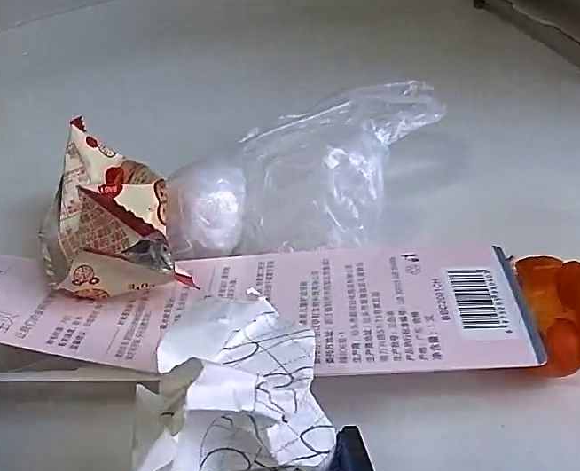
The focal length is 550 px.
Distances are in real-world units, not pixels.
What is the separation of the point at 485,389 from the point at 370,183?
3.03 inches

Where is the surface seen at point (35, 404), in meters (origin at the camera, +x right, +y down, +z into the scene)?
(-0.084, 0.054, 0.159)

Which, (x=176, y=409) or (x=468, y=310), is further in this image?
(x=468, y=310)

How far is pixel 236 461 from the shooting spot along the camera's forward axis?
0.315 ft

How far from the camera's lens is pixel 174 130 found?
302mm

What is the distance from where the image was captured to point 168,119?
31.6cm

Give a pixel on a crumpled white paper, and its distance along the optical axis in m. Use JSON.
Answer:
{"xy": [240, 451], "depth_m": 0.097}

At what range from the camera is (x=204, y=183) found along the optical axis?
0.611ft

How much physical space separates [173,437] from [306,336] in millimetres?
36

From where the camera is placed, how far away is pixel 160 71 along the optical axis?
0.387 metres

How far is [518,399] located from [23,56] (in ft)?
1.607

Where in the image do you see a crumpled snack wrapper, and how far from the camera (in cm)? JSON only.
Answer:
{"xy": [107, 239], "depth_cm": 14.7}

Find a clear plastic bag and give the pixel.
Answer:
[321,167]

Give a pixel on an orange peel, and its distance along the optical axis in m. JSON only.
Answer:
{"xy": [568, 310], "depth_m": 0.143}

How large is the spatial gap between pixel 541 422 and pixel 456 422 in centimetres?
2.7

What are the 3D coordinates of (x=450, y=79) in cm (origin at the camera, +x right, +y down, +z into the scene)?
(10.7, -10.6, 34.2)

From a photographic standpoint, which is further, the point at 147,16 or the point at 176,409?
the point at 147,16

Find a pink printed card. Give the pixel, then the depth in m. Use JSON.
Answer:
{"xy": [337, 300], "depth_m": 0.158}

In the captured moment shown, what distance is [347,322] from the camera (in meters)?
0.149

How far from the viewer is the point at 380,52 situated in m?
0.385

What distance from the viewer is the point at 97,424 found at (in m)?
0.152

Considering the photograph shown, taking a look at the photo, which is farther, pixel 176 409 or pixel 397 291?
pixel 397 291
